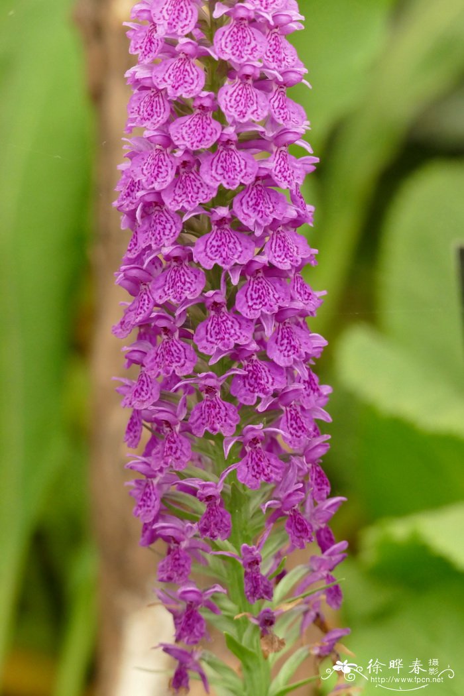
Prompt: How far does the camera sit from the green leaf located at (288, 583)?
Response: ~31.8 centimetres

